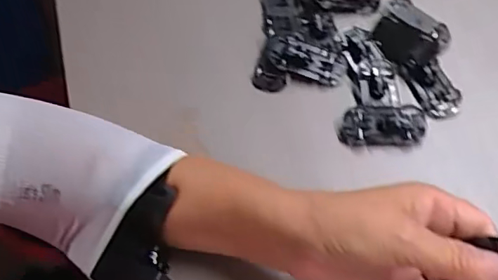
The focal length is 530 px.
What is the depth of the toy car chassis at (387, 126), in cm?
42.4
